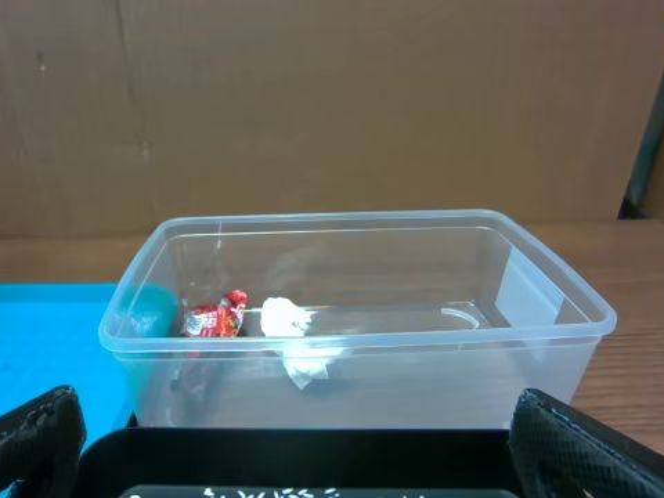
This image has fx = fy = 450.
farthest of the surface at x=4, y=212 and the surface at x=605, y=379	the surface at x=4, y=212
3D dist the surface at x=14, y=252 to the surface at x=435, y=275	53 centimeters
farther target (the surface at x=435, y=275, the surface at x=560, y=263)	the surface at x=435, y=275
